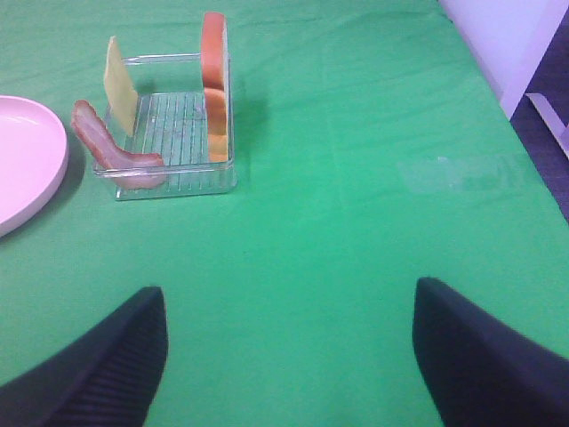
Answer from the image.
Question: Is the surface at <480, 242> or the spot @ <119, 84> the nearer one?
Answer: surface at <480, 242>

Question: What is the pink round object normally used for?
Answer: Holding or serving food

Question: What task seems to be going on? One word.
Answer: Sorting

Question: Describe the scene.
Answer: A wire basket holding a few tan, orange and reddish items sits on a green surface, with a pink round dish partly visible at the left edge. Most of the green surface is empty. Two dark, blurry shapes, probably the gripper's fingers, show near the bottom.

